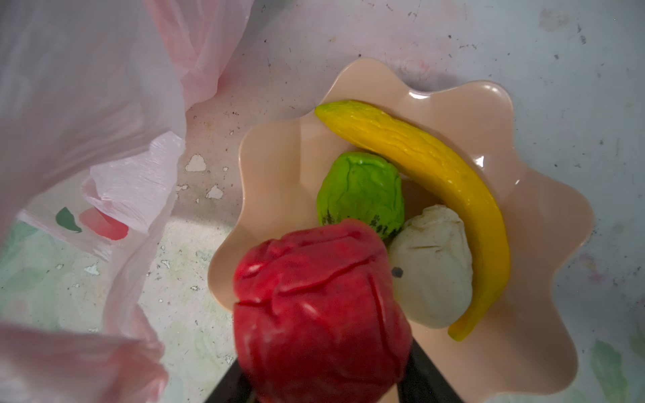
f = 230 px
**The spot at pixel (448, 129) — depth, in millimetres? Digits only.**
185

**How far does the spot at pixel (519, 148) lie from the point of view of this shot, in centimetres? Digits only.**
22.5

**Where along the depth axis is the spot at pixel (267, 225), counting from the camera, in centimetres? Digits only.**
18.7

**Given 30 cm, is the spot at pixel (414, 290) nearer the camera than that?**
Yes

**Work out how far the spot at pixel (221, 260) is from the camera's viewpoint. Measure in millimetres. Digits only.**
158

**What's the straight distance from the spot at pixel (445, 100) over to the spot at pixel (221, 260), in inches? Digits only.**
7.9

